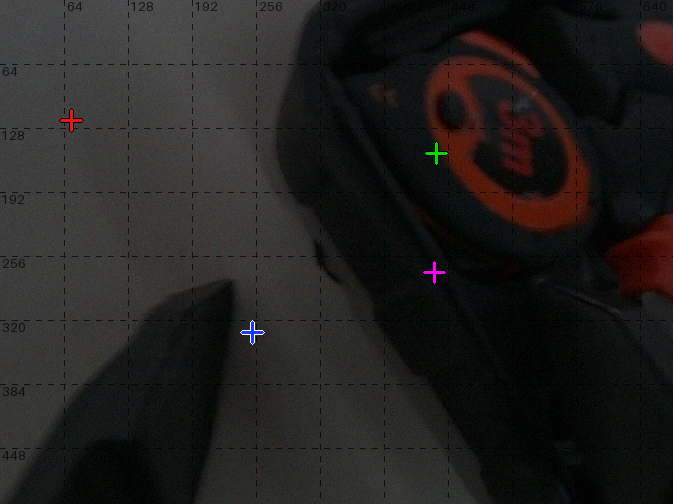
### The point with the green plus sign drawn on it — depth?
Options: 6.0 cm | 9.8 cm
9.8 cm

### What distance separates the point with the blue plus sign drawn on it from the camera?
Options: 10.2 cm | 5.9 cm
10.2 cm

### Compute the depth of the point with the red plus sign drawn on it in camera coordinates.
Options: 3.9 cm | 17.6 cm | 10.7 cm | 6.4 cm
10.7 cm

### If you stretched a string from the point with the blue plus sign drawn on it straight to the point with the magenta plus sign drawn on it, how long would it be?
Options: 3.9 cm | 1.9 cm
3.9 cm

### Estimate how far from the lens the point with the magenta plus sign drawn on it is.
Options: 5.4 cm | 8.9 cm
8.9 cm

